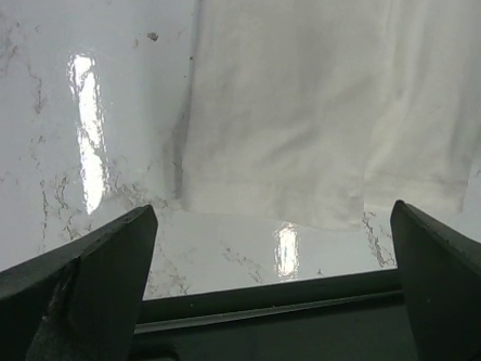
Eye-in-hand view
To slide the marble away from the centre of the photo, which side of it should I push, right or left?
Right.
If you were moving the marble instead, would you move it left or right, as the camera sees it, to put it dead centre?
Right.
